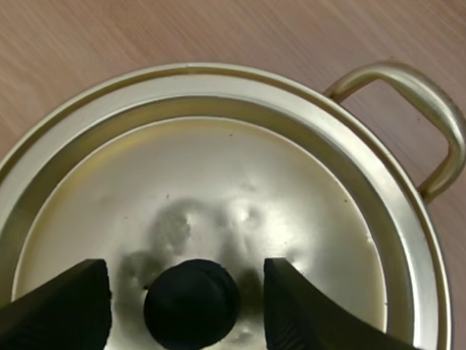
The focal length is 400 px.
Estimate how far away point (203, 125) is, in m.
0.152
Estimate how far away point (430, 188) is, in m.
0.139
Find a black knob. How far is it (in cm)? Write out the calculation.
Location: (192, 303)
Edges: (172, 268), (210, 344)
Size in the image = √((210 - 172)² + (344 - 268)²) = 85 px
Real size ≈ 2.5 cm
Depth = focal length · real size / size in the image = 400 · 2.5 / 85 = 11.8 cm
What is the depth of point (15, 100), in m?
0.226
